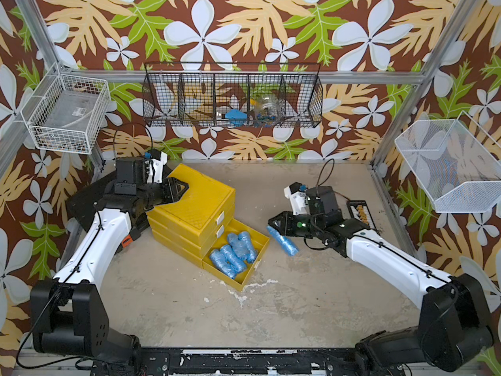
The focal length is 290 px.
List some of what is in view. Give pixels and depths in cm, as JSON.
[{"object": "white mesh basket", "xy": [436, 150], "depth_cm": 91.3}, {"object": "black wire basket", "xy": [197, 93], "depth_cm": 98.2}, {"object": "black base rail", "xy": [285, 366], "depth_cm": 76.6}, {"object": "white wire basket", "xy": [64, 111], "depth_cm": 87.1}]
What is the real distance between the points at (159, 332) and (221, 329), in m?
0.175
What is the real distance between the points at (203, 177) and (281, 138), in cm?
45.5
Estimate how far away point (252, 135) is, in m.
1.167
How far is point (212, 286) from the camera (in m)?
0.898
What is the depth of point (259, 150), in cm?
122.9
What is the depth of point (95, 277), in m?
0.461
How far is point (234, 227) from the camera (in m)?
0.993
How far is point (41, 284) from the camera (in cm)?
43.4
